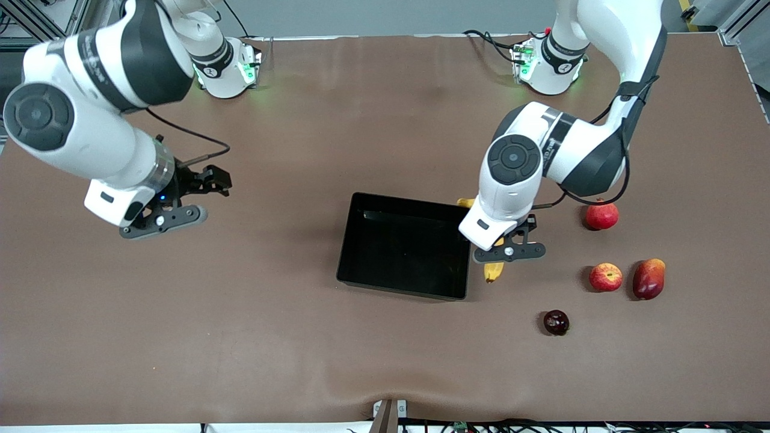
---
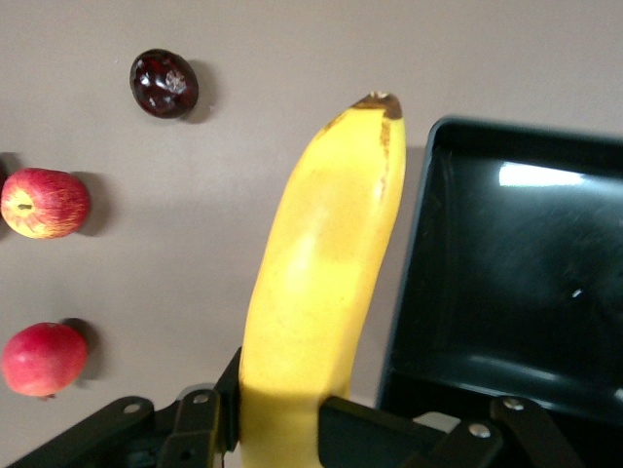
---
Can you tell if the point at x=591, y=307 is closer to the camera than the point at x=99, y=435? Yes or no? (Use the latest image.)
no
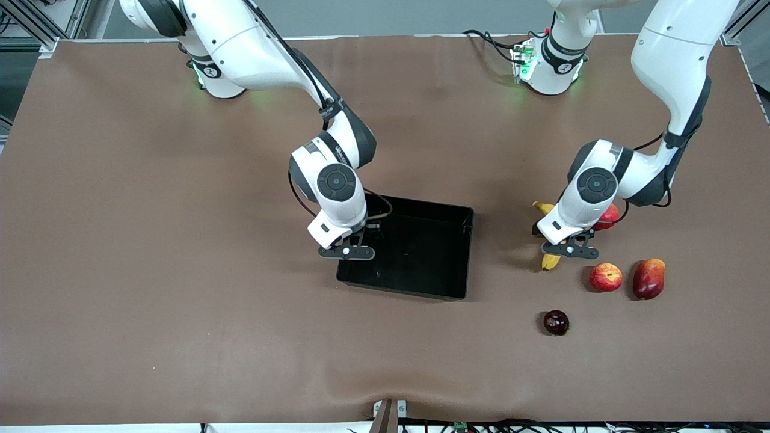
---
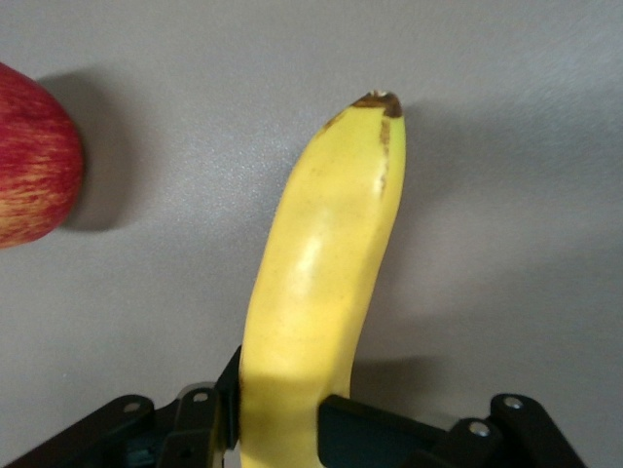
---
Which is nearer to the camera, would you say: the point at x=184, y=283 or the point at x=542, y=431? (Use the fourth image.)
point at x=542, y=431
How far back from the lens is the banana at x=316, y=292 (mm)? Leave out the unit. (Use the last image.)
115
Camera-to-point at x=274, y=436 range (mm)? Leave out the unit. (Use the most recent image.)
123
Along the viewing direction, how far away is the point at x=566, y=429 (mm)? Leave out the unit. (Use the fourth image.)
153
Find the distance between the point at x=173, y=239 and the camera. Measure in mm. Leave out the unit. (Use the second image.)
409
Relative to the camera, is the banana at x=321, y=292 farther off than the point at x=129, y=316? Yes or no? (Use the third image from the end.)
no
